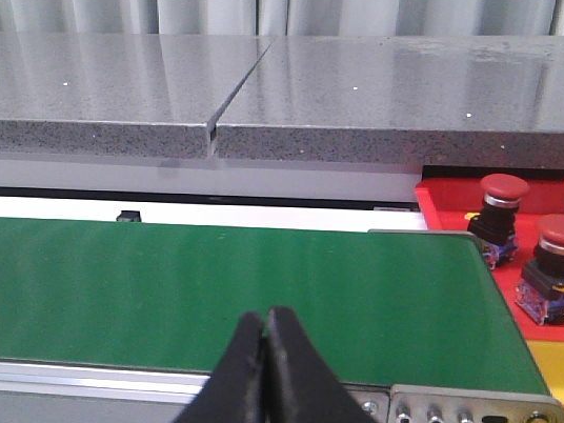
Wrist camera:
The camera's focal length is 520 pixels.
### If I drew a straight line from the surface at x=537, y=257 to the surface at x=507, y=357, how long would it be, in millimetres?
144 millimetres

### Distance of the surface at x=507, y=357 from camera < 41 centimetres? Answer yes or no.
Yes

